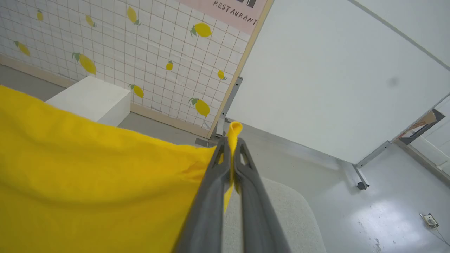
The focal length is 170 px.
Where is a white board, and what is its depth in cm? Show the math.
Location: (342, 83)
Edges: (320, 151), (370, 15)
Size in pixels = sqrt((370 - 320)^2 + (151 - 15)^2) = 145 px
Real size ≈ 87.0 cm
Depth = focal length * real size / size in pixels = 170 * 87.0 / 145 = 102.0 cm
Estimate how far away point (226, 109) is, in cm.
112.5
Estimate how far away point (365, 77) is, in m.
0.934
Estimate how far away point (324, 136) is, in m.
1.212
